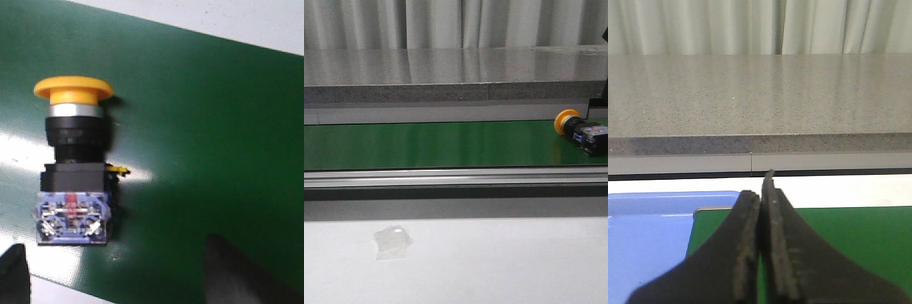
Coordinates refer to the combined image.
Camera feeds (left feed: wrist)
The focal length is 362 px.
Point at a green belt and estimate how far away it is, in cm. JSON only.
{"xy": [231, 147], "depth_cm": 18.8}
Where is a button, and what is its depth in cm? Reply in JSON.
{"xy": [73, 177], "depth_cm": 15.8}
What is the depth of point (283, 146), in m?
0.186
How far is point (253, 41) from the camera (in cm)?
26.0
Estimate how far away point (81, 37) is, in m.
0.199
